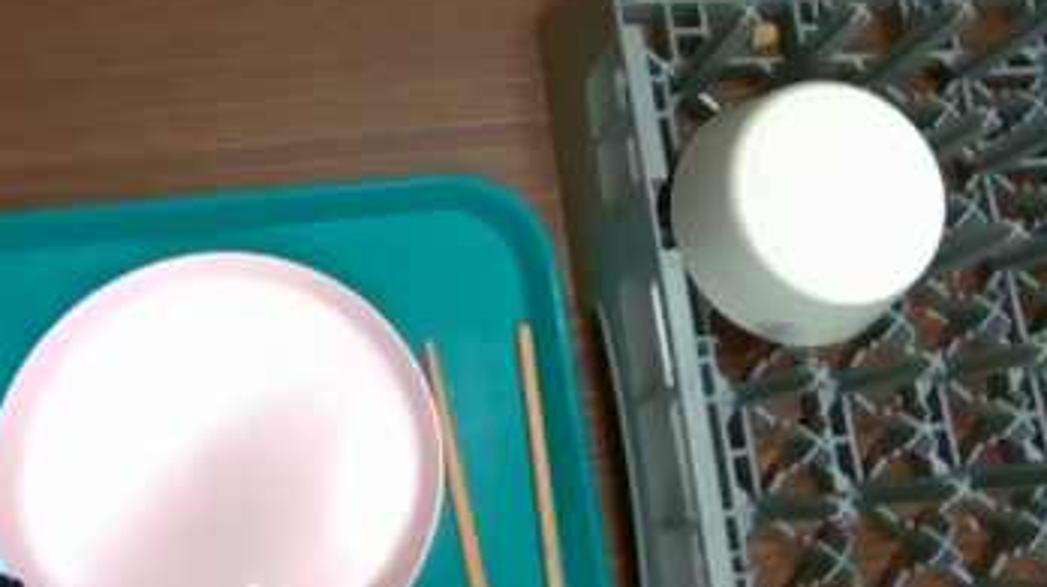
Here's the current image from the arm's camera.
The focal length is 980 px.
What width must the gripper clear to close on the cup at column 810, row 191? Roughly is fine.
4 inches
distance from the cup at column 810, row 191 to the pale pink round bowl at column 215, row 477? Roughly is fine.
11 inches
